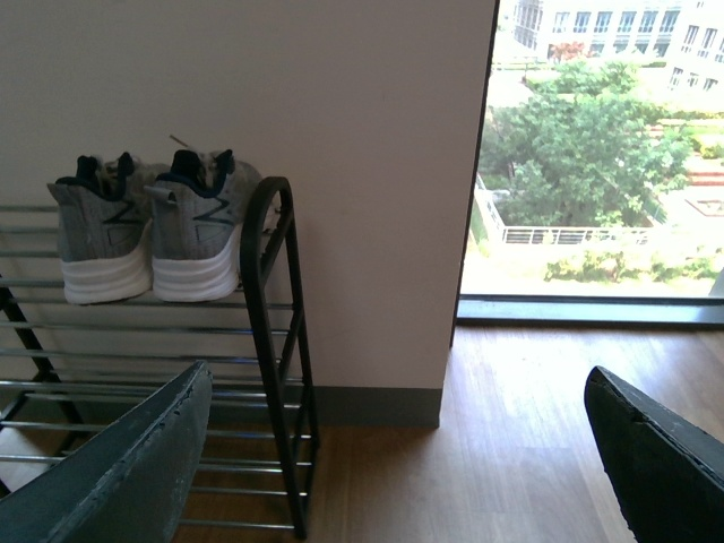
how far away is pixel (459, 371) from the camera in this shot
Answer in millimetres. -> 1059 millimetres
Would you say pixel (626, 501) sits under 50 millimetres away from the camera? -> no
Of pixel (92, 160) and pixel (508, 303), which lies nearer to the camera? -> pixel (92, 160)
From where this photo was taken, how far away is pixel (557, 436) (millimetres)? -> 911 millimetres
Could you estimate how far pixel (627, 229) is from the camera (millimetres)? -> 1107 millimetres
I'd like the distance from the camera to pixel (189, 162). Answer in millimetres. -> 448 millimetres
